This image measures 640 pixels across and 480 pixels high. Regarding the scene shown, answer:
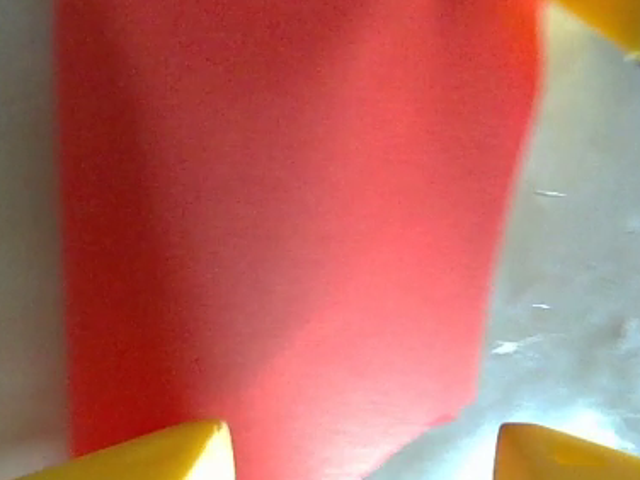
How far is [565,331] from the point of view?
180 millimetres

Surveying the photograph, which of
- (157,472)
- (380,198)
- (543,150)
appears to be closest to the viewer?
(157,472)

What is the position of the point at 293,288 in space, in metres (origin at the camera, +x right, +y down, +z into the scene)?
(-0.005, 0.009, 0.121)

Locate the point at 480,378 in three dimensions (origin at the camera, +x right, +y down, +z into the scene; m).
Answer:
(0.040, 0.034, 0.165)

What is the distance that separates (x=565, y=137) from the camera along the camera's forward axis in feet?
0.498

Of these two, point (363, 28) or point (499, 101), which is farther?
point (499, 101)

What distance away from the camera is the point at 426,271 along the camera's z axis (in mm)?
139

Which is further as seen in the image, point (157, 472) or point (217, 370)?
point (217, 370)

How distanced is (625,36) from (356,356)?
3.03 inches

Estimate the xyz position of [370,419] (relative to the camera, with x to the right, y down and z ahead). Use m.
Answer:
(0.011, 0.038, 0.145)

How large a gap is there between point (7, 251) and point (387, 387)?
0.083 metres

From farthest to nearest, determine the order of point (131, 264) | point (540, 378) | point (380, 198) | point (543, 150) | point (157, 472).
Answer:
1. point (540, 378)
2. point (543, 150)
3. point (380, 198)
4. point (131, 264)
5. point (157, 472)

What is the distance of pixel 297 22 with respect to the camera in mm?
103

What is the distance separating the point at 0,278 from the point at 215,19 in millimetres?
46

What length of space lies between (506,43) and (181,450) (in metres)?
0.096

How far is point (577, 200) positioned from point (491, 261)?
32 millimetres

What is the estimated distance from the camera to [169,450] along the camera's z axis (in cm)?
8.3

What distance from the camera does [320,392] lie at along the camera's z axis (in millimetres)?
134

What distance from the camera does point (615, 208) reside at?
0.174 m

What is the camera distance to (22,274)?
0.308ft

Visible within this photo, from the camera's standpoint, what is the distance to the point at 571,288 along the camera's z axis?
0.175 metres

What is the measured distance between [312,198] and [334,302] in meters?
0.022

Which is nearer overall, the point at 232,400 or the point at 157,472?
the point at 157,472
